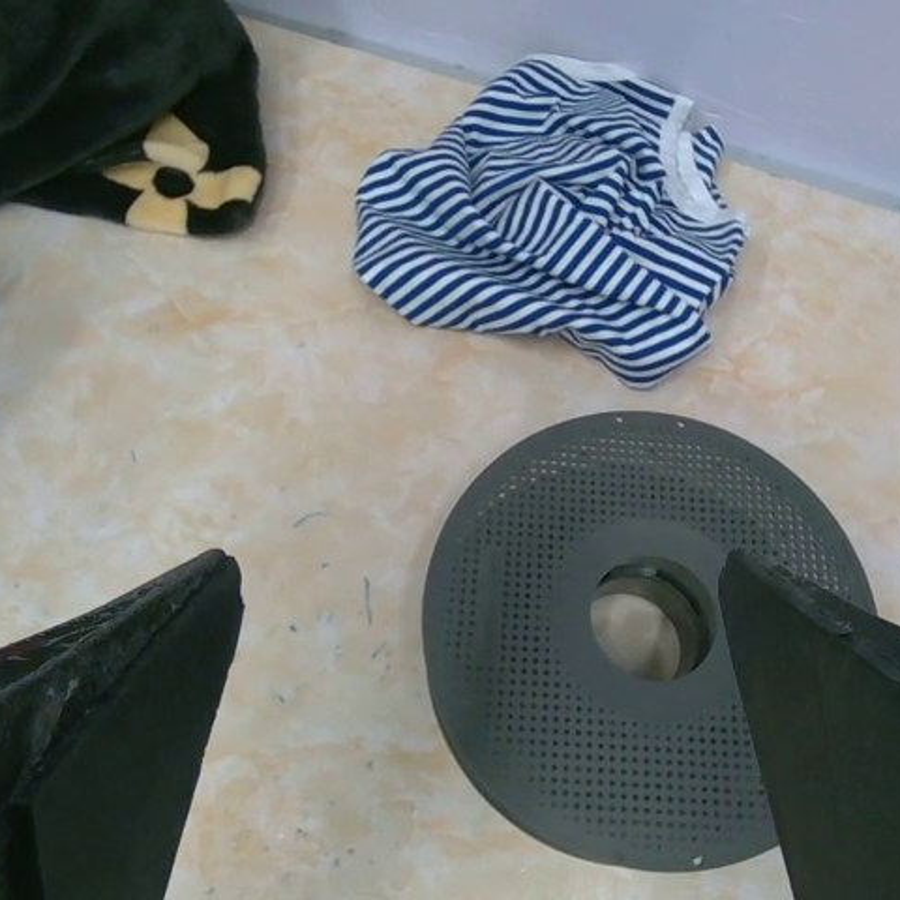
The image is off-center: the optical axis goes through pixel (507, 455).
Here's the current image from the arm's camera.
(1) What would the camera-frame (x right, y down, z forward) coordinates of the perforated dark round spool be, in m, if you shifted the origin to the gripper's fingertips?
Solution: (0.045, 0.099, 0.175)
